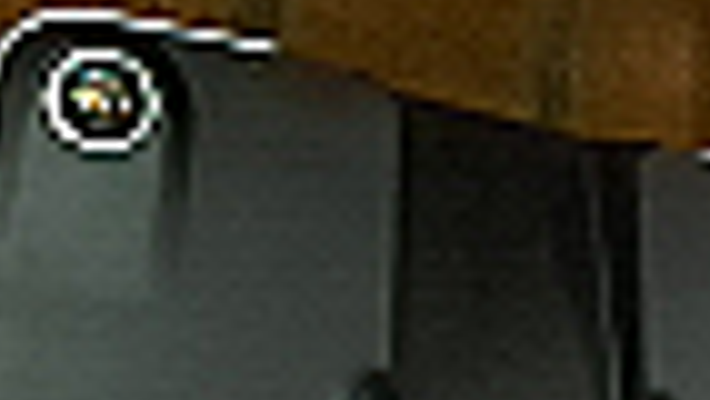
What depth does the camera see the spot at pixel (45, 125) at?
48.8 cm.
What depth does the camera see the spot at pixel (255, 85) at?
53.7 cm.
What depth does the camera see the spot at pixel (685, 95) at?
104.6 cm.
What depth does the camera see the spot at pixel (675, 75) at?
104.5 cm.
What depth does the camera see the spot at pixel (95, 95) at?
49.7 cm.
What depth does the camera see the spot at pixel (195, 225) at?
50.7 cm.
